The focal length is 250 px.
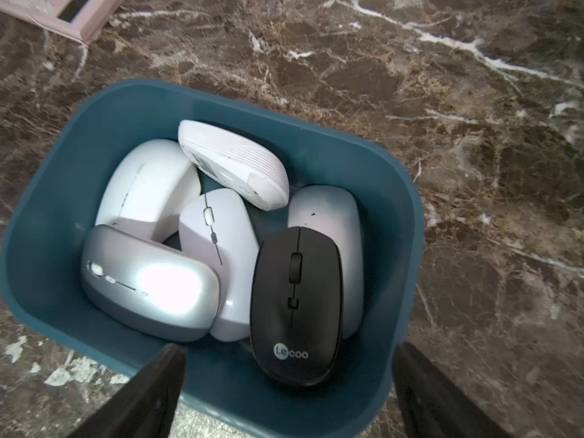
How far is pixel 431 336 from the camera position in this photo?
0.189 meters

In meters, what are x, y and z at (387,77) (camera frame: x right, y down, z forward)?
(0.095, -0.131, 0.248)

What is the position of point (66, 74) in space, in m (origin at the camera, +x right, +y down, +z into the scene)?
(-0.249, -0.148, 0.263)

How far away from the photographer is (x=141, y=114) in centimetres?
19.6

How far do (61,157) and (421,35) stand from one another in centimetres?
34.0

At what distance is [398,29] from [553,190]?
0.204 metres

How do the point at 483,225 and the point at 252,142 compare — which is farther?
the point at 483,225

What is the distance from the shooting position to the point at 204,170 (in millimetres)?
206

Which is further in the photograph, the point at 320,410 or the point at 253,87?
the point at 253,87

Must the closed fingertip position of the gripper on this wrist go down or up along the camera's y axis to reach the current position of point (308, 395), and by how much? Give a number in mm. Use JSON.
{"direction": "down", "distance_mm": 50}

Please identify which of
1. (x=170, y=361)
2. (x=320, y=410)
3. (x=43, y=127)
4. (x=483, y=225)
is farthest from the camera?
(x=43, y=127)

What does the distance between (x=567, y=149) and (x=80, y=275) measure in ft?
1.383

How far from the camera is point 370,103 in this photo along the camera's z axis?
0.242 metres

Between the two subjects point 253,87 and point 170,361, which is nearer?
point 170,361

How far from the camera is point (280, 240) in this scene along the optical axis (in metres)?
0.158

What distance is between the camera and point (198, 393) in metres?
0.127

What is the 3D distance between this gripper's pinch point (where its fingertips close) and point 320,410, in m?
0.066

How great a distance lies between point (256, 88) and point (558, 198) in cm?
28.5

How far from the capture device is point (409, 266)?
13.8 centimetres

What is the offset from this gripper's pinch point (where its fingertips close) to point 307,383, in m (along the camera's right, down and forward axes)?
(0.011, 0.039, 0.049)

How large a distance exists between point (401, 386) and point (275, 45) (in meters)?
0.295

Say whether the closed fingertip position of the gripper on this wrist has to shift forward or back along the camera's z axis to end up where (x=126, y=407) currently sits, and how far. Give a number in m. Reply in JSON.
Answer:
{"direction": "back", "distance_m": 0.032}

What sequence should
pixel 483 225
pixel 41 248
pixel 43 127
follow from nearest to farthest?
pixel 41 248 → pixel 483 225 → pixel 43 127

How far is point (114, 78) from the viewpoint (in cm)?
26.0

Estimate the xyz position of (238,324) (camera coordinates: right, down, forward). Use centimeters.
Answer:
(-3.8, 7.0, 17.4)

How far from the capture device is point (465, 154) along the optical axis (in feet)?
0.739

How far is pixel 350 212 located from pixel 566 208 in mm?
184
